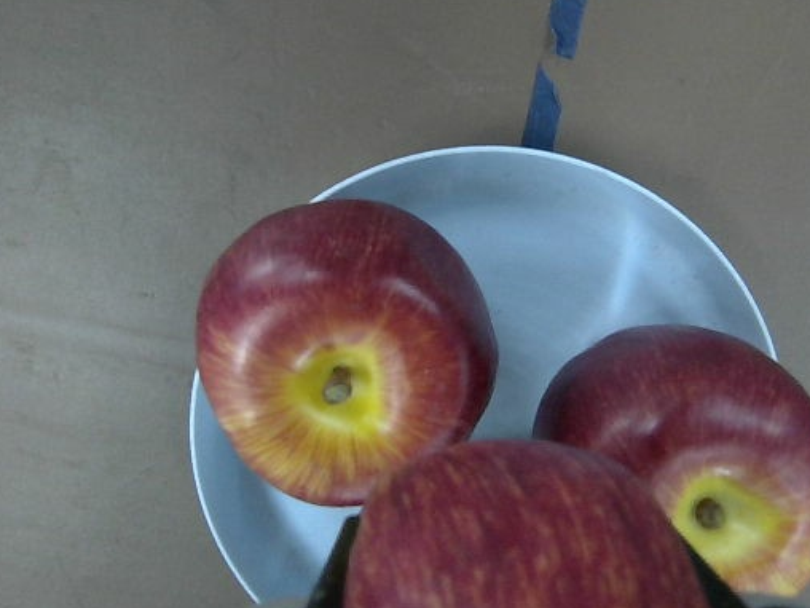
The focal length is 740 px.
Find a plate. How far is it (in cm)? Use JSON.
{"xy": [578, 256], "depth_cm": 22.7}
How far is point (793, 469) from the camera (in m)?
0.169
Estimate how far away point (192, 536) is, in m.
0.258
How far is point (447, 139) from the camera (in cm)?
22.8
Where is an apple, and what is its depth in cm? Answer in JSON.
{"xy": [346, 347], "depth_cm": 17.0}
